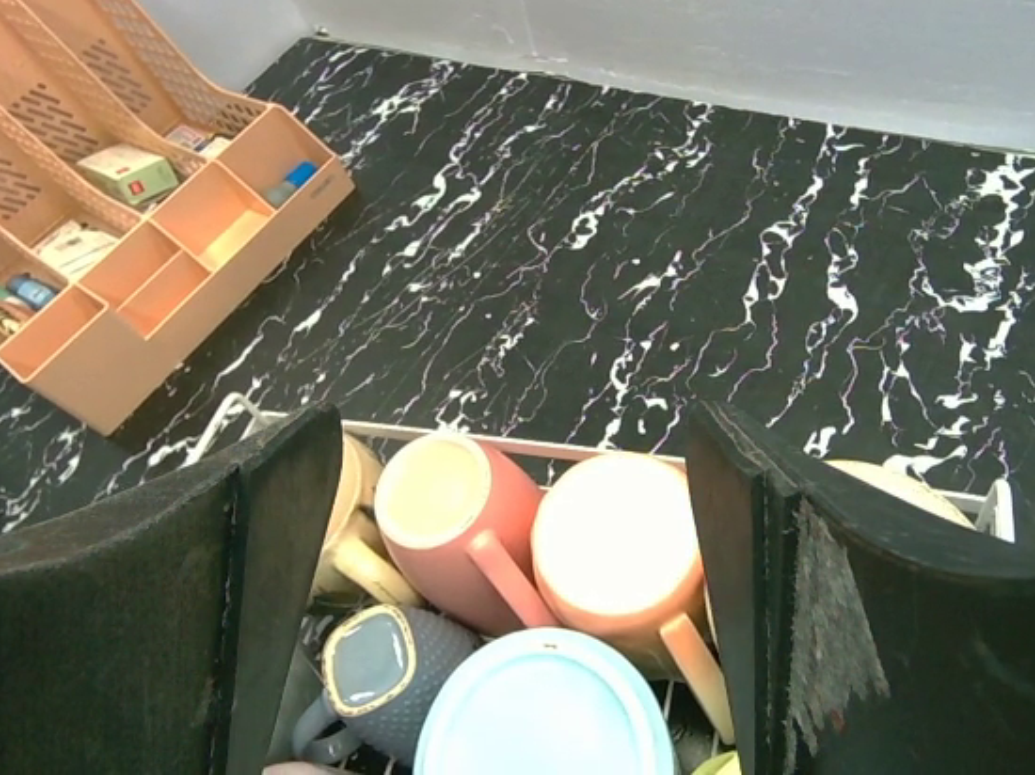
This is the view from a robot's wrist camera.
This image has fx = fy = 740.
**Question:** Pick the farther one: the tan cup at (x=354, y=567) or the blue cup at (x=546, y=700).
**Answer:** tan cup

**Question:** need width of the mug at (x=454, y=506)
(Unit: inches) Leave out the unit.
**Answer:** 2.5

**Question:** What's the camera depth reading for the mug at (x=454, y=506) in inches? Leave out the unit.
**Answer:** 13.1

